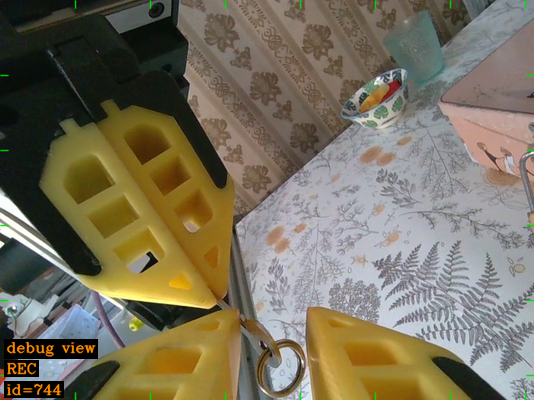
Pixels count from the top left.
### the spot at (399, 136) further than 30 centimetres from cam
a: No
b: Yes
b: Yes

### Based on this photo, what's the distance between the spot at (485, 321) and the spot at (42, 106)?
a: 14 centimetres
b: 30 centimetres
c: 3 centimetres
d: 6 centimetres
b: 30 centimetres

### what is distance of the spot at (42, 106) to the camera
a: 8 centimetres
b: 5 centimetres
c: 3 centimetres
a: 8 centimetres

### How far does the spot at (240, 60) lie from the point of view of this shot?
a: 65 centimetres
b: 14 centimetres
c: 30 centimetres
a: 65 centimetres

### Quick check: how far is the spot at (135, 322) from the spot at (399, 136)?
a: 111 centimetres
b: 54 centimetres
b: 54 centimetres

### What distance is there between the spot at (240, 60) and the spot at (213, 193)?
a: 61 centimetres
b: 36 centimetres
a: 61 centimetres

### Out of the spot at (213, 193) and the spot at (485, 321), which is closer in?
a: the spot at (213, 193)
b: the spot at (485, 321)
a: the spot at (213, 193)

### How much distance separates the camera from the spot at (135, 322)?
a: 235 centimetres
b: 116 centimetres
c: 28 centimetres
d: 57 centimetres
d: 57 centimetres

